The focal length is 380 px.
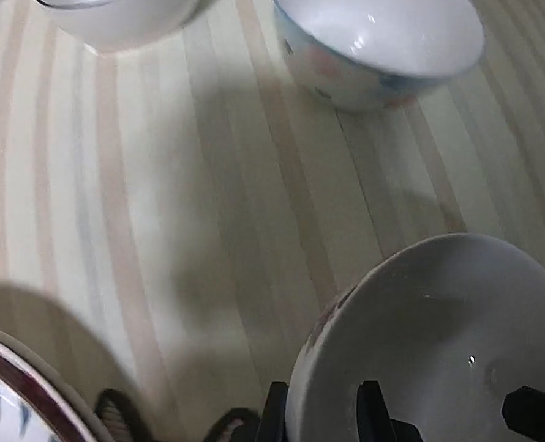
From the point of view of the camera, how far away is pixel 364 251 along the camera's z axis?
0.676ft

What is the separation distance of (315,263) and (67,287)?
0.141m

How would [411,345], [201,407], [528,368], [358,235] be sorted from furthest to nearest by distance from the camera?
[358,235] > [201,407] > [411,345] > [528,368]

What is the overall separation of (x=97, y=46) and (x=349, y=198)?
0.196m

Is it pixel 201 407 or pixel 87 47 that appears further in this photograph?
pixel 87 47

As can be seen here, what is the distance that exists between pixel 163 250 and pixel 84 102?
0.117m

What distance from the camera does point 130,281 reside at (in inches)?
7.57

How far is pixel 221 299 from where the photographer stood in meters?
0.194

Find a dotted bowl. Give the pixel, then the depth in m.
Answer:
(375, 26), 0.241 m

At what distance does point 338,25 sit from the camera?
24.9 cm

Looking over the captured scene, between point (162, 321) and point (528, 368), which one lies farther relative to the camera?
point (162, 321)

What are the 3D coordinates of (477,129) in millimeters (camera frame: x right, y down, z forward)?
(142, -72, 237)

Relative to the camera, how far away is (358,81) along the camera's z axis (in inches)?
7.00

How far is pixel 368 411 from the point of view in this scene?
85 mm

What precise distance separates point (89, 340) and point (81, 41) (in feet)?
0.682

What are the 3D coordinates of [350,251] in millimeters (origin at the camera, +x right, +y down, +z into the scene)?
(43, 17, 205)

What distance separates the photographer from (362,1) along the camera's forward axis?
0.748 ft

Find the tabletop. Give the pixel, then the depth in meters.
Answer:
(148,197), 0.204 meters

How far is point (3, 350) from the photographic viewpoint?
5.42 inches
